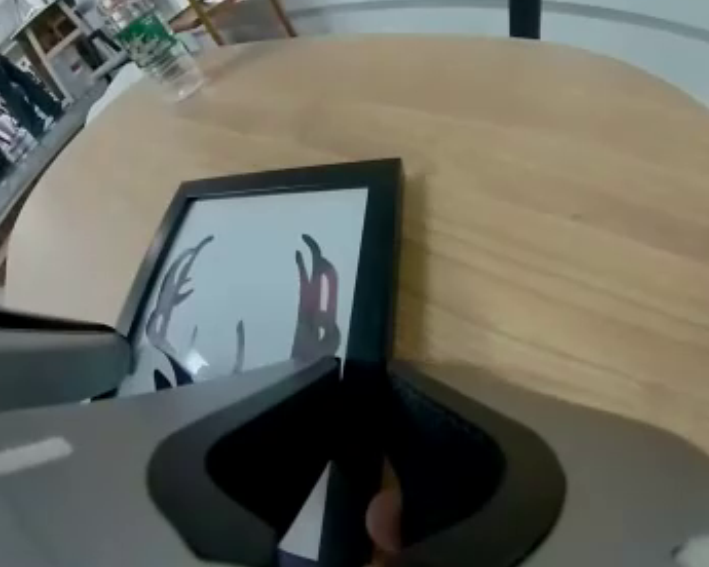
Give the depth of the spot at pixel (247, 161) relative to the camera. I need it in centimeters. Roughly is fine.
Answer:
22
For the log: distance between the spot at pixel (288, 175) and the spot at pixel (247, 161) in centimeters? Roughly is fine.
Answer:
9
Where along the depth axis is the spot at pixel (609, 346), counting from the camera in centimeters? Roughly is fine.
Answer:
10
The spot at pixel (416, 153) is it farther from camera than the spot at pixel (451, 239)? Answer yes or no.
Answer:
yes
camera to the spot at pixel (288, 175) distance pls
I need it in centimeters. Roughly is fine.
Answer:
15
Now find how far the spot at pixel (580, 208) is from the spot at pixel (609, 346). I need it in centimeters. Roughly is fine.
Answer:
7
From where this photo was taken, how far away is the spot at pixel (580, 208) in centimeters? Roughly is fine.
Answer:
13
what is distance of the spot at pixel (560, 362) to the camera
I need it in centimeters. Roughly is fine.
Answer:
11
